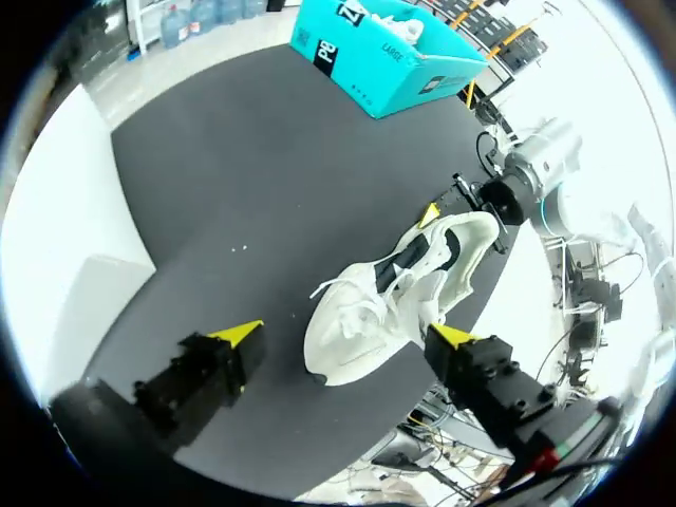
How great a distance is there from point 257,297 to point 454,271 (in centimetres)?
25.8

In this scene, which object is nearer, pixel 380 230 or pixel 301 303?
pixel 301 303

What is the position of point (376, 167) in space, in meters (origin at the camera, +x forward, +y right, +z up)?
(0.328, 0.053, 0.127)

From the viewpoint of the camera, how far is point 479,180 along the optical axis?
418 mm

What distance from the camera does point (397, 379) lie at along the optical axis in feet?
0.928

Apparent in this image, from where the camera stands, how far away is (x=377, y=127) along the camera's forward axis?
0.345 m

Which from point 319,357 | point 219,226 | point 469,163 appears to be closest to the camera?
point 319,357

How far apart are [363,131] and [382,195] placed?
12.0 centimetres

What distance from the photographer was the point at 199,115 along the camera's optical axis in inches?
9.84

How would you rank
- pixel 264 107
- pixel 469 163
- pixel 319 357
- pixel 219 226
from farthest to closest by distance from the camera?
pixel 469 163, pixel 264 107, pixel 219 226, pixel 319 357

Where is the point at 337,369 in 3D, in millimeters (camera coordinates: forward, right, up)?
(211, -5, -127)

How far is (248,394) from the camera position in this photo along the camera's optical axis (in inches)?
8.62

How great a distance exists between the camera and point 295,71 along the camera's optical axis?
316mm

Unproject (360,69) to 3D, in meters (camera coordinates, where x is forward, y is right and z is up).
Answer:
(0.277, 0.030, 0.295)

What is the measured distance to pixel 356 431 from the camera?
0.249m

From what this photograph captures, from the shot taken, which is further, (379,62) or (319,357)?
(379,62)

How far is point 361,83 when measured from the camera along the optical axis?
30.0 centimetres

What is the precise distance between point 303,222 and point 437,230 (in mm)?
167

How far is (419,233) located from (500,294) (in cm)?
150.3

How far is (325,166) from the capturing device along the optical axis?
30.1 centimetres

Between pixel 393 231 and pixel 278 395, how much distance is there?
27.7 cm

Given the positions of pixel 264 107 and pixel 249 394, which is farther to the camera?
pixel 264 107

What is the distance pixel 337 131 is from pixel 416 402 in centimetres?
45.8
